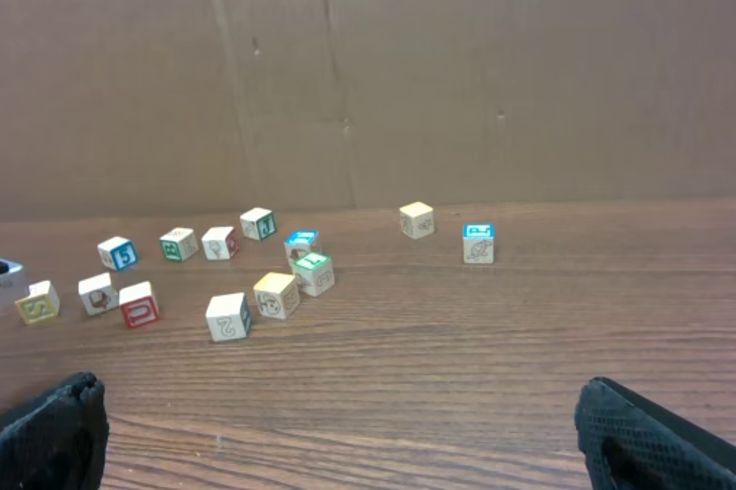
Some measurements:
**Of the two, the white cube @ (229, 317) and the teal-printed cube @ (115, 250), which one is farther back?**
The teal-printed cube.

**What's the grasp width for the white cube @ (229, 317), in centimetres?**
About 3.6 cm.

**Planning a pinch grasp: is the red-edged cube @ (138, 300) narrower than the 1 cm finger gap? Write 1 for yes and 0 for no.**
0

**What would you say the width of the pale cube @ (277, 287) is, in centimetres?**
About 4.1 cm.

**How much distance separates the camera from the pale cube @ (277, 287), in centimetres?**
About 43.9 cm.

